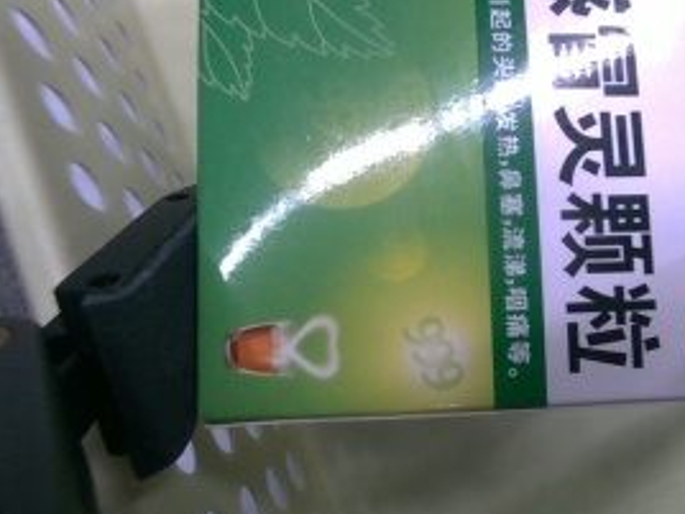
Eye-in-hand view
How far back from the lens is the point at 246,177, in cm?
about 8.1 centimeters
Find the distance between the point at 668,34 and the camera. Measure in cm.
about 7.6 centimeters
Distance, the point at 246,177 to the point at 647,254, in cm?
about 5.7 centimeters
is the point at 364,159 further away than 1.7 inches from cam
yes
